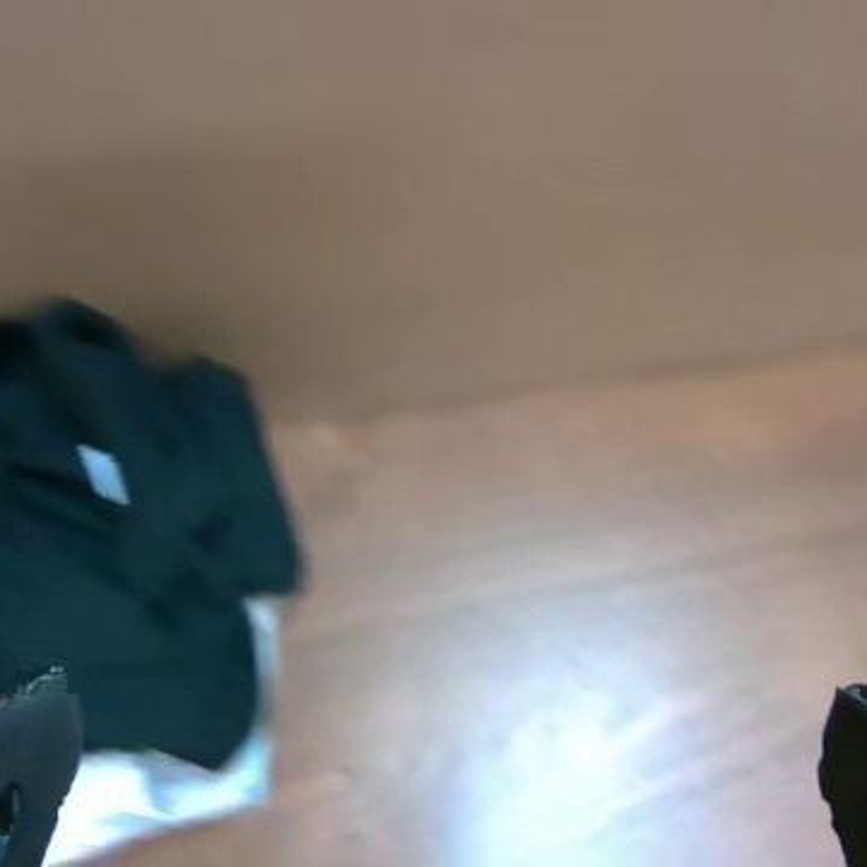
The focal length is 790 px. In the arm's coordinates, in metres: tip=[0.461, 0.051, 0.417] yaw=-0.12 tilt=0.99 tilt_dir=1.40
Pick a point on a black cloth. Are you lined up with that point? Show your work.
Black cloth: at (92, 586)
Where the gripper would land if it went straight down: (398, 858)
Gap right in the image ≈ -0.154 m
Gap up in the image ≈ 0.108 m
Image right, in the arm's axes = (cos(yaw), sin(yaw)) = (cos(-0.12), sin(-0.12)) = (0.993, -0.120)
Image up, in the arm's axes = (-sin(yaw), cos(yaw)) = (0.120, 0.993)
Move = gap right × image right + gap up × image up = -0.154 × (0.993, -0.120) + 0.108 × (0.120, 0.993) = (-0.140, 0.126) m
Goal = tip + move = (0.461, 0.051) + (-0.140, 0.126) = (0.321, 0.177) m
Distance to move = √((-0.140)² + 0.126²) = 0.188 m
Lined up (within 0.02 m)? 0.188 ≥ 0.02, so no
